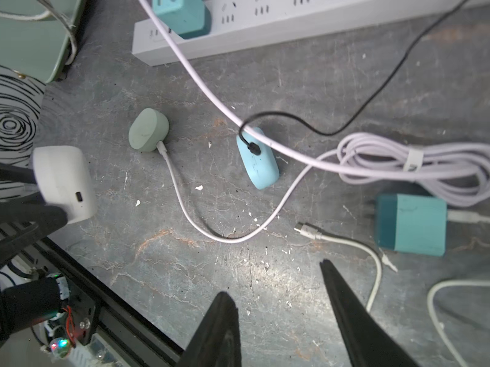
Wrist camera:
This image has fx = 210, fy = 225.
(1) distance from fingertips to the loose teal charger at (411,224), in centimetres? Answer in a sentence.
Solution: Measured from the fingertips, the loose teal charger at (411,224) is 13.3cm away.
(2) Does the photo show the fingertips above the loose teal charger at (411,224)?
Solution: No.
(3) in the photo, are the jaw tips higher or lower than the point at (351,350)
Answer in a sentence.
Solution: The jaw tips are higher in the photo.
